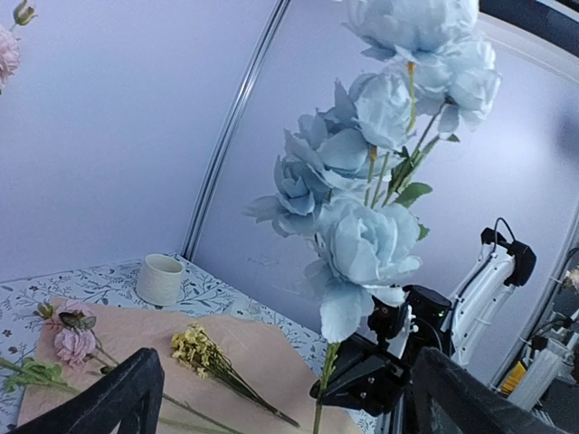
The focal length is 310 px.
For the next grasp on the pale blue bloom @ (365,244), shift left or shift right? Right, no doubt.
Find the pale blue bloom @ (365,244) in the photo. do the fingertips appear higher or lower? In the photo, the fingertips appear lower than the pale blue bloom @ (365,244).
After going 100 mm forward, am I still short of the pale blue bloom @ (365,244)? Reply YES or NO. NO.
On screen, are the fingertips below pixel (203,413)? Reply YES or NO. NO.
